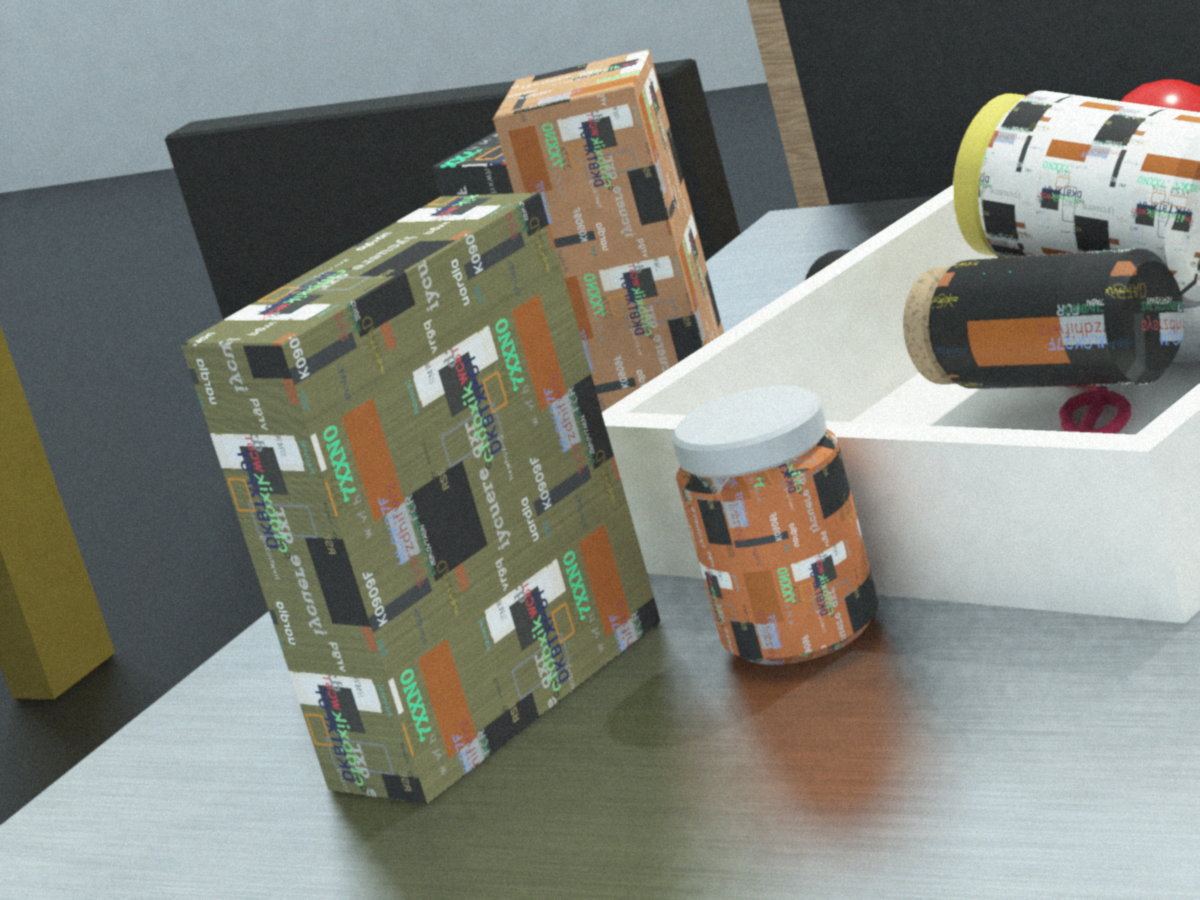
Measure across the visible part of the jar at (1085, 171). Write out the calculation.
Real size ≈ 7.5 cm
Endpoints: (1074, 252), (1096, 99)
Size in the image = √((1096 - 1074)² + (252 - 99)²) = 155 px
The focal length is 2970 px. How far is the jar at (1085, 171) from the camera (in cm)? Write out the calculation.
Depth = focal length × real size / size in the image = 2970 × 7.5 / 155 = 143.7 cm
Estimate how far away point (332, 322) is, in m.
1.16
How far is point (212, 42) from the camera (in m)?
5.35
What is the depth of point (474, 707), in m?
1.22
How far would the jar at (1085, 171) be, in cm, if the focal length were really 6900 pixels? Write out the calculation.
Depth = focal length × real size / size in the image = 6900 × 7.5 / 155 = 333.9 cm
